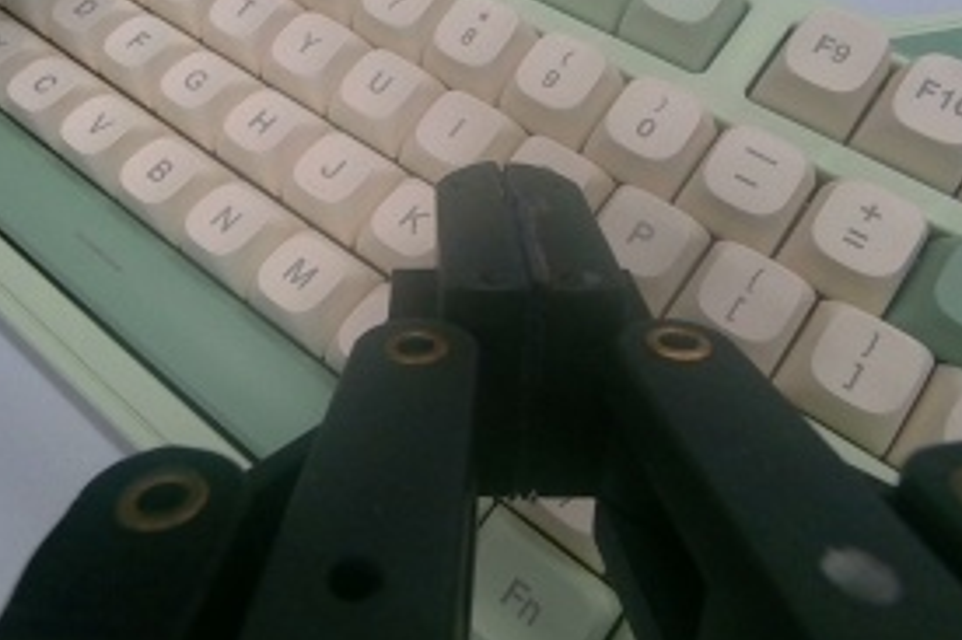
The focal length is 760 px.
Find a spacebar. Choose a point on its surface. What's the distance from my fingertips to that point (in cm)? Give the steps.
Where the fingertips would meet: at (507, 278), depth: about 11.2 cm
Spacebar: at (215, 347), depth: about 12.7 cm
Ahead = object depth - fingertip depth = 12.7 - 11.2 = 1.5 cm
Right of the fingertips: about -4.7 cm
Down from the fingertips: about 1.3 cm
Total distance = sqrt(ahead^2 + right^2 + down^2) = sqrt(1.5^2 + (-4.7)^2 + 1.3^2) = 5.1 cm
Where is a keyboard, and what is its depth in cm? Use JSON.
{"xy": [152, 92], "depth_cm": 15.5}
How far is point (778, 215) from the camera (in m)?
0.120
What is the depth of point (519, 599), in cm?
10.2
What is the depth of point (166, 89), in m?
0.151
